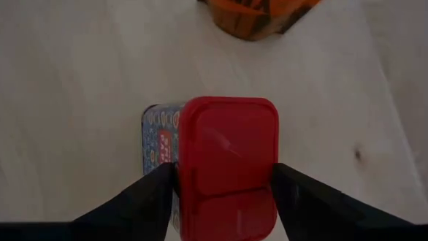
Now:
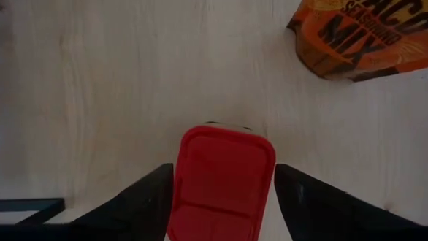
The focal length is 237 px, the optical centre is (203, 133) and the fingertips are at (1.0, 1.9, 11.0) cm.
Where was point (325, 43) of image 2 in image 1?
[230, 0]
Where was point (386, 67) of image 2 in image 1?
[298, 5]
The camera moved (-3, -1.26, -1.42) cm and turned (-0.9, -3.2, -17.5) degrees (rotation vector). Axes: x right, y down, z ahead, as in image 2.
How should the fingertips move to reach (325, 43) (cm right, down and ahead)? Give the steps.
Match in image 1: (230, 0)
Lens distortion: small
With the camera's turn undone = (230, 0) rotated by (0.9, 3.2, 17.5) degrees = (284, 10)
Shift in x = 284 - 325 = -41 px
Pixels from centre = 284 - 203 = 81 px
Depth = (focal length × move right - pixels from centre × move ahead) / shift = (237 × (-3) - 81 × (-1.42)) / (-41) = (-711 - (-115.02)) / (-41) = -595.98 / (-41) = 14.5 cm
Right of the camera = (x - centre x) × depth / focal length = (325 - 203) × 14.5 / 237 = 7.5 cm
Down from the camera = (y - centre y) × depth / focal length = (43 - 133) × 14.5 / 237 = -5.5 cm
From the fingertips = (right, down, depth) - fingertips = (7.5, -5.5, 14.5) - (1.0, 1.9, 11.0) = (6.5, -7.4, 3.5) cm
Between the fingers? no
